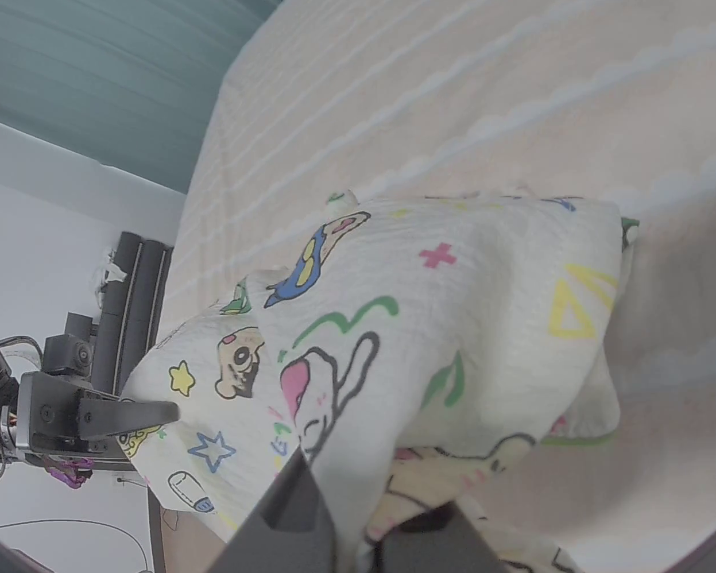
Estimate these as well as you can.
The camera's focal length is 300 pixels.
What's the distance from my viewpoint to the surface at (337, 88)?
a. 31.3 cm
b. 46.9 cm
a. 31.3 cm
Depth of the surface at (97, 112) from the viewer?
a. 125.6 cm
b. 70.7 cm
a. 125.6 cm
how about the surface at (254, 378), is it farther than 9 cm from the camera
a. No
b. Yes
b. Yes
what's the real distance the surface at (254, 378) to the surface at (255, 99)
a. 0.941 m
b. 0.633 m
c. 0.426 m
b. 0.633 m
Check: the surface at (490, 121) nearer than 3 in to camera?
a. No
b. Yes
a. No
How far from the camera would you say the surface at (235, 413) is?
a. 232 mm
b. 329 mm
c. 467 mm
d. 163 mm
d. 163 mm
